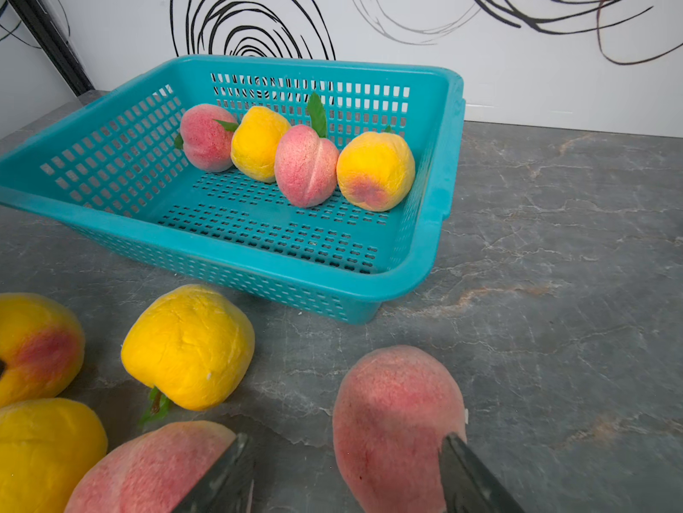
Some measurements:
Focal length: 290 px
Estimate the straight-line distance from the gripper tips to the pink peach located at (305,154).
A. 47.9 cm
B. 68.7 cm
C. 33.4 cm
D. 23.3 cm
D.
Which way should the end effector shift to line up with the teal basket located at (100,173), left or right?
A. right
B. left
B.
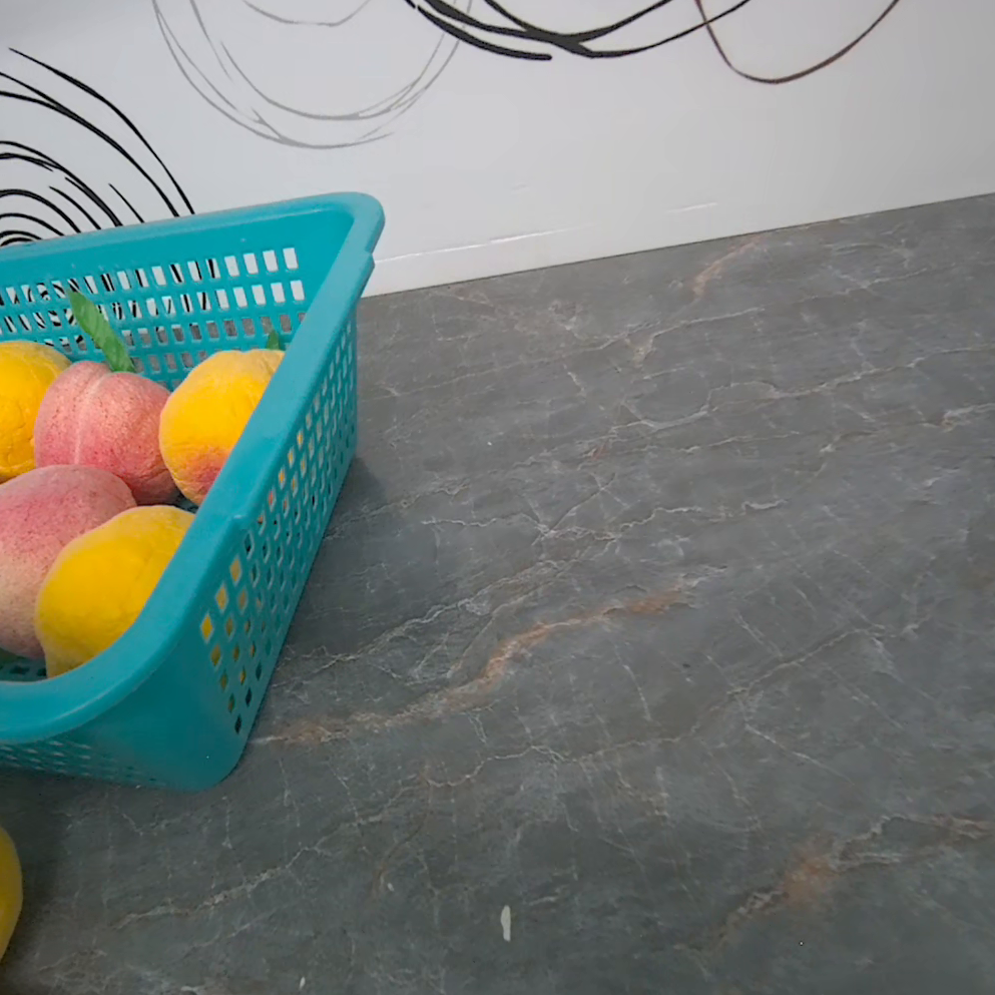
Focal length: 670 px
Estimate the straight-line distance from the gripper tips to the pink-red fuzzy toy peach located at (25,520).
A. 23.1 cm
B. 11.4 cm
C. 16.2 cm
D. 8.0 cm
A.
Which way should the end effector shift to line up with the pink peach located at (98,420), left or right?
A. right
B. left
B.
